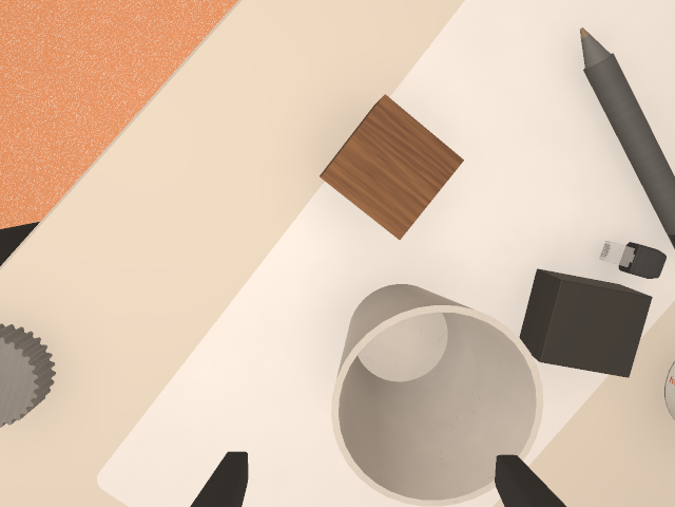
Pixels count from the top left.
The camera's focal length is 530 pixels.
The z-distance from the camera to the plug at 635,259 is 12.1 inches.
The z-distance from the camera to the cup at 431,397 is 11.8 inches.
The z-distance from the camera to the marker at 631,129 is 11.5 inches.
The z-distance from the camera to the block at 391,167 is 10.1 inches.
